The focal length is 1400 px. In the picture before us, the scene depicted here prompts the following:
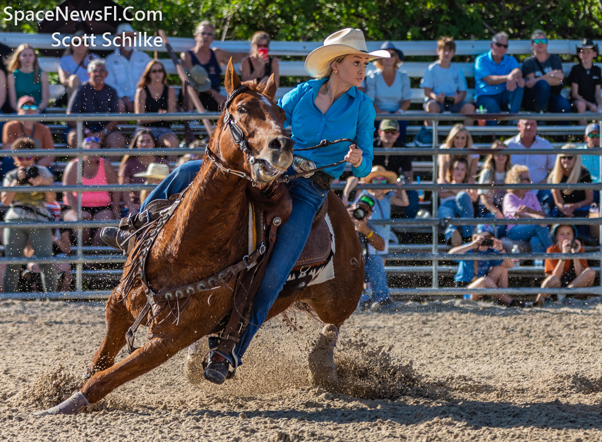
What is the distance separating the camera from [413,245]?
14867 millimetres

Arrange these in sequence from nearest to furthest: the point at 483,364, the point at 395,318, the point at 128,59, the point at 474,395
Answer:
the point at 474,395, the point at 483,364, the point at 395,318, the point at 128,59

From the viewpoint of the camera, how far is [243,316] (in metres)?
7.34

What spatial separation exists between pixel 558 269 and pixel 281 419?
829 centimetres

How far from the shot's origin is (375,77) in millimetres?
16906

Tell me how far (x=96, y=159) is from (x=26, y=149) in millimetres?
842

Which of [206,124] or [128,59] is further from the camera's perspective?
[128,59]

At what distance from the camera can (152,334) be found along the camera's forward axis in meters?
7.12

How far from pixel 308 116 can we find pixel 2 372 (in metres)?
2.91

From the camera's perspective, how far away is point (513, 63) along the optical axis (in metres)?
18.6

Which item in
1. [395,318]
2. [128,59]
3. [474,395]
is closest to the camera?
[474,395]

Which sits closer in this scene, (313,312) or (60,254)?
(313,312)

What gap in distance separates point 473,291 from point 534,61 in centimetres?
560

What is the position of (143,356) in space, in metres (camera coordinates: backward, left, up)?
(-6.96, 0.78, -0.67)

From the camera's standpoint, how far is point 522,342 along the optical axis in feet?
38.1

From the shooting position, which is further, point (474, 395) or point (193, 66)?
point (193, 66)

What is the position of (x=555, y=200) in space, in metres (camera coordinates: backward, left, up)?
(-15.51, -2.81, 0.22)

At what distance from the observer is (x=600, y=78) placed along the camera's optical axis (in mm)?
19234

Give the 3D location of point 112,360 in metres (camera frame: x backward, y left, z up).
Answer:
(-7.90, 1.06, -0.79)

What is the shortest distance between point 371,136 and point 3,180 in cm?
729

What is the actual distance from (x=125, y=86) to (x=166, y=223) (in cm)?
977

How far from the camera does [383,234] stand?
47.6 feet

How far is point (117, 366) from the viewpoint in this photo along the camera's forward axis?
6.95 m
